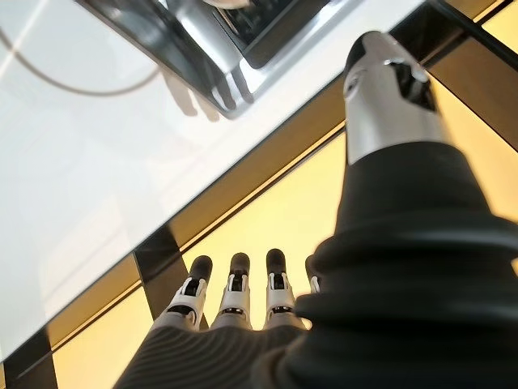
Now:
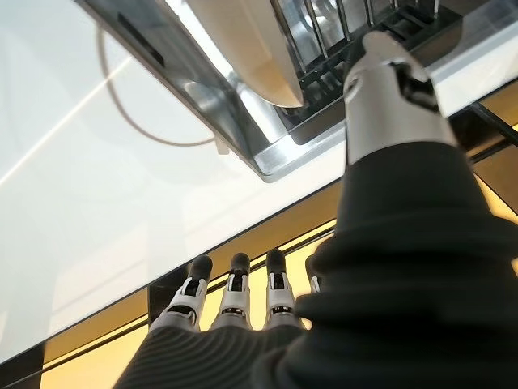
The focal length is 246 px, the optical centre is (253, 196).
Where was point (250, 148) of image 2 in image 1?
[206, 84]
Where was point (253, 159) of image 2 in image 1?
[212, 95]
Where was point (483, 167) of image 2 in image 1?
[442, 67]
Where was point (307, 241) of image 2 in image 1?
[284, 175]
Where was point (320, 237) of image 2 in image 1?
[294, 168]
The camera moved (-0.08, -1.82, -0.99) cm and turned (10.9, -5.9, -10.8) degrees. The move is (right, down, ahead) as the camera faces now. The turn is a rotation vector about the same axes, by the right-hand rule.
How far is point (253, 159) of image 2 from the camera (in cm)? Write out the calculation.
In image 1: (212, 95)
Lens distortion: small
Without the rotation = (212, 95) rotated by (-10.9, 5.9, 10.8) degrees = (253, 144)
Parallax in y = 144 - 159 = -15 px
Pixels from centre = 144 - 196 = -52 px
Depth = (focal length * move down - pixels from centre * move ahead) / parallax = (246 * (-1.82) - (-52) * (-0.99)) / (-15) = (-447.72 - 51.48) / (-15) = -499.2 / (-15) = 33.3 cm
